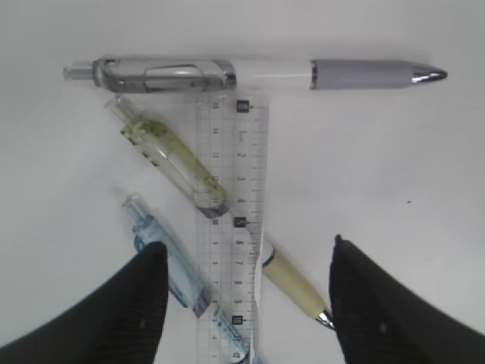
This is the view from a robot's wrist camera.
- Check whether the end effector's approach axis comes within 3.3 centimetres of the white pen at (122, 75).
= No
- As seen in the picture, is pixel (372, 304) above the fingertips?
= No
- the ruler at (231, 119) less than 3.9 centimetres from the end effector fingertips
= No
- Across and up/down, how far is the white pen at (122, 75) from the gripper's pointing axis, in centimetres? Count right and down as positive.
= [-4.7, -5.5]
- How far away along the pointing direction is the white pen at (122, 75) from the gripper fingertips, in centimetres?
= 4.2
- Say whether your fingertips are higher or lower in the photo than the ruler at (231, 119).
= Lower
